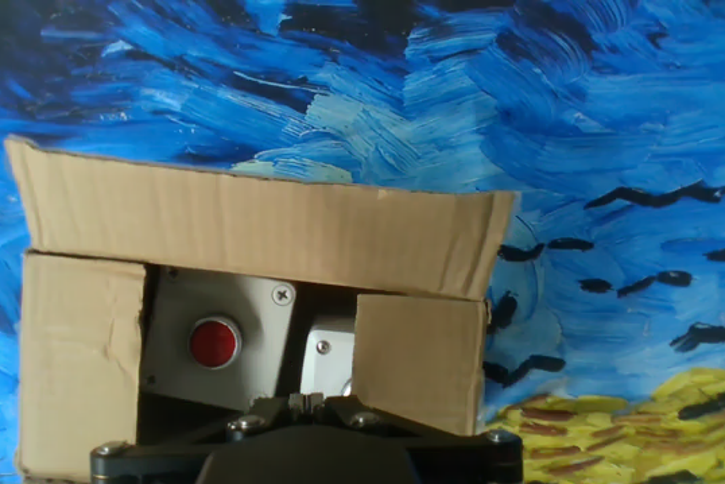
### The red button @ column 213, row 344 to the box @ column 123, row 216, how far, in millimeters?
93 millimeters.

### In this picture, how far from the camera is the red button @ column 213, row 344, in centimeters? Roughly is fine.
32 centimeters.

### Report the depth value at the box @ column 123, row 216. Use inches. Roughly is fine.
10 inches.

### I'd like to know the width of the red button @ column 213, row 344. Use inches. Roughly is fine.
1 inch.

